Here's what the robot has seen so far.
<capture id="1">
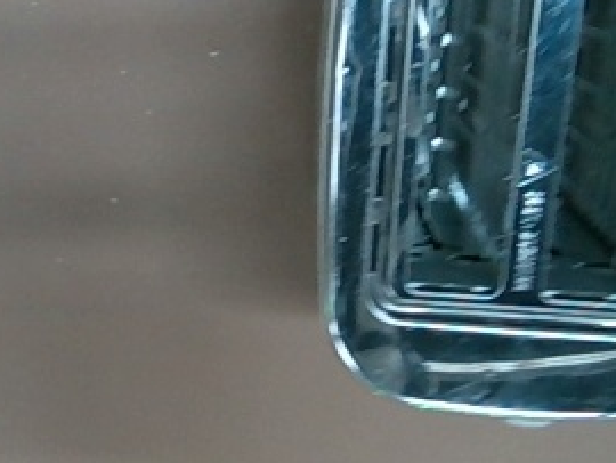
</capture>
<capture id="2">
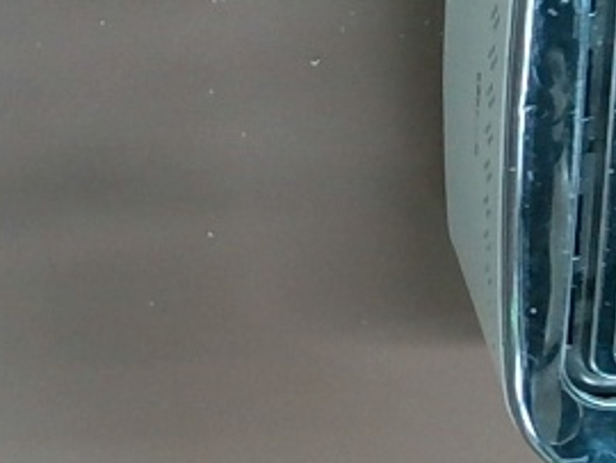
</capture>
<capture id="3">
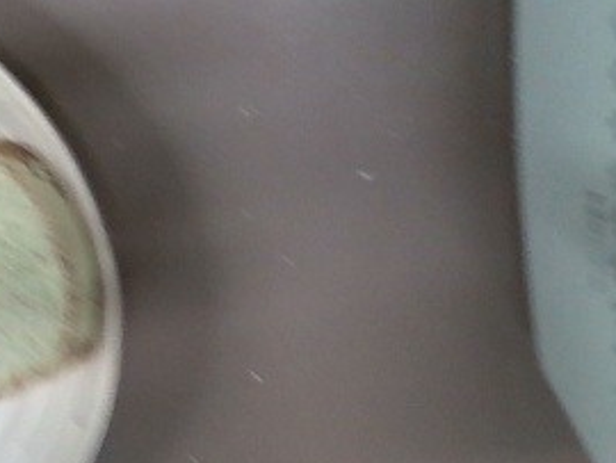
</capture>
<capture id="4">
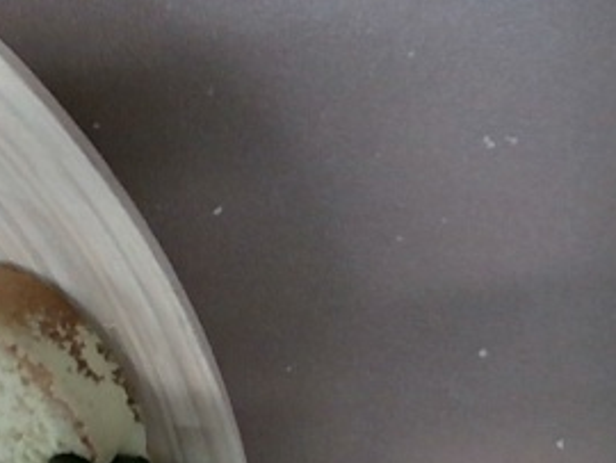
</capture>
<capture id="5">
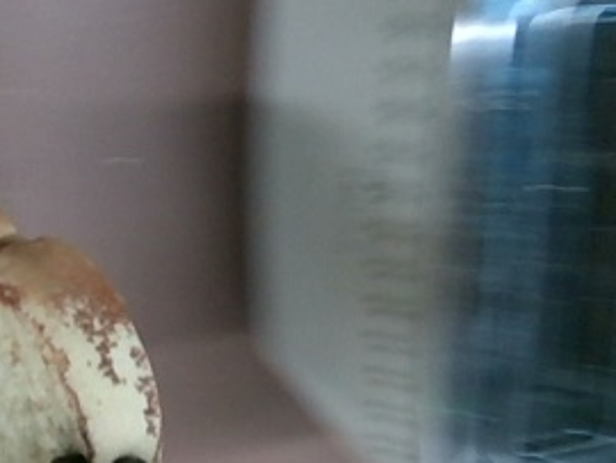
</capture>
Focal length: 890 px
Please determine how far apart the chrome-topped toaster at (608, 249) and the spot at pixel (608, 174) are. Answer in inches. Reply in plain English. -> distance from the chrome-topped toaster at (608, 249) to the spot at pixel (608, 174) is roughly 1.0 inches
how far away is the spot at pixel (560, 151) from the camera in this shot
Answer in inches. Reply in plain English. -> The spot at pixel (560, 151) appears at a camera distance of 10.6 inches.
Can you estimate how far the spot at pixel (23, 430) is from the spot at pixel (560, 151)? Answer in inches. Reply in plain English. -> The real-world distance between the spot at pixel (560, 151) and the spot at pixel (23, 430) is approximately 7.0 inches.
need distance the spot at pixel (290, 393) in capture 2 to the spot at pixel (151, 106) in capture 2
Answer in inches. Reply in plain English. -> The Euclidean distance from the spot at pixel (290, 393) in capture 2 to the spot at pixel (151, 106) in capture 2 measures 7.3 inches.
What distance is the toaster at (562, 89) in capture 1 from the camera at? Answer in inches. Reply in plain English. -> Looking through the camera, the toaster at (562, 89) in capture 1 is about 13.3 inches away.
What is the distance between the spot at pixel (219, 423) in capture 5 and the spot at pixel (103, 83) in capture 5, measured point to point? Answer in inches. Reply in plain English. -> The 3D distance between the spot at pixel (219, 423) in capture 5 and the spot at pixel (103, 83) in capture 5 comes to 7.2 inches.
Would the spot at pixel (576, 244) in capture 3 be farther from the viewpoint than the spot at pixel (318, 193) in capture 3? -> Nope.
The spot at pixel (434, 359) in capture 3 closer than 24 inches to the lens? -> Yep.
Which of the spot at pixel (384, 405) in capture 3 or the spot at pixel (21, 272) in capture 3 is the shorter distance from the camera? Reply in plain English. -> The spot at pixel (384, 405) in capture 3 and the spot at pixel (21, 272) in capture 3 differ in depth, and the closer of them is the spot at pixel (21, 272) in capture 3.
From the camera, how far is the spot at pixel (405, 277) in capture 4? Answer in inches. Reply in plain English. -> The camera sees the spot at pixel (405, 277) in capture 4 at a depth of 7.7 inches.
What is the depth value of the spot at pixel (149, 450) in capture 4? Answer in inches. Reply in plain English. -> The camera sees the spot at pixel (149, 450) in capture 4 at a depth of 6.4 inches.
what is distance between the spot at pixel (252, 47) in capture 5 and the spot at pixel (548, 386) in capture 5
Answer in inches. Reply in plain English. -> The spot at pixel (252, 47) in capture 5 and the spot at pixel (548, 386) in capture 5 are 7.9 inches apart.
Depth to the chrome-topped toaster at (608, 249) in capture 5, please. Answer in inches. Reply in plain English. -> The camera sees the chrome-topped toaster at (608, 249) in capture 5 at a depth of 11.8 inches.
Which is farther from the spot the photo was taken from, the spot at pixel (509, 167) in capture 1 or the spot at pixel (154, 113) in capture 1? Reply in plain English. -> Comparing the spot at pixel (509, 167) in capture 1 with the spot at pixel (154, 113) in capture 1, the object at greater depth is the spot at pixel (154, 113) in capture 1.
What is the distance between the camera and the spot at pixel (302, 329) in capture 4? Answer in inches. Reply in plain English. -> From the look of it, the spot at pixel (302, 329) in capture 4 is 7.8 inches from the camera.
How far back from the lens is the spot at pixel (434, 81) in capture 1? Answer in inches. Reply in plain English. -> Along the camera's viewing axis, the spot at pixel (434, 81) in capture 1 is 14.0 inches out.
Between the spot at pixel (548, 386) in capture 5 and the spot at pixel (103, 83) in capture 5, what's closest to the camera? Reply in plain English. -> Measured from the camera, the closer of the spot at pixel (548, 386) in capture 5 and the spot at pixel (103, 83) in capture 5 is the spot at pixel (548, 386) in capture 5.
